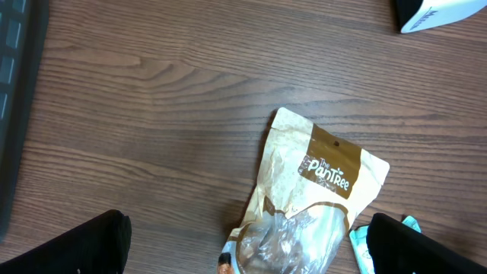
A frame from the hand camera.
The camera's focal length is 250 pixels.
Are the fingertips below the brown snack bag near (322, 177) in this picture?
yes
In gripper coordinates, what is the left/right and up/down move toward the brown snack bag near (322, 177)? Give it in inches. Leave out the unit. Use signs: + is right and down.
[3.2, 3.1]
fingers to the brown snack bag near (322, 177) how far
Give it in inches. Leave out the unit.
7.2
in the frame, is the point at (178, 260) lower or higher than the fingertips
lower
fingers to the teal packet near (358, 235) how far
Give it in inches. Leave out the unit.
10.1
